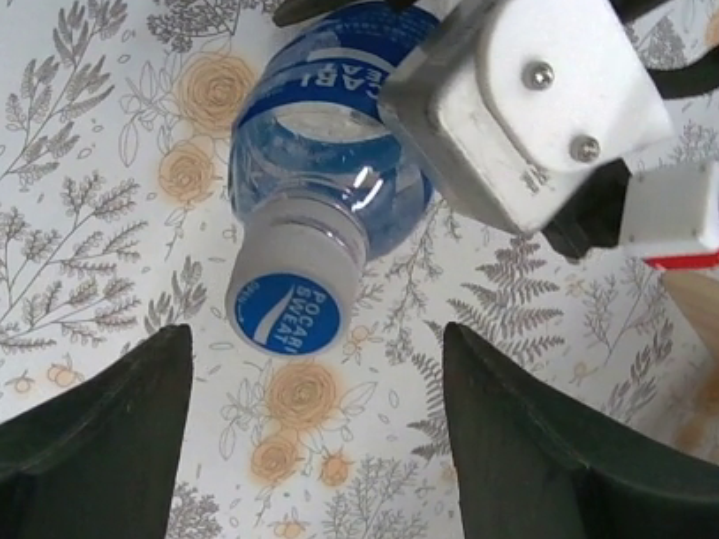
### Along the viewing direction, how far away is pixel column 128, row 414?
Approximately 9.8 cm.

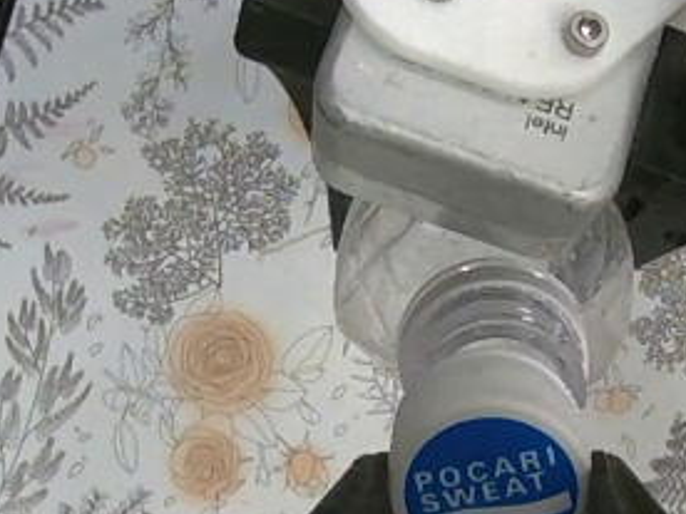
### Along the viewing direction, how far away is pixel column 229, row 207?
Approximately 39.0 cm.

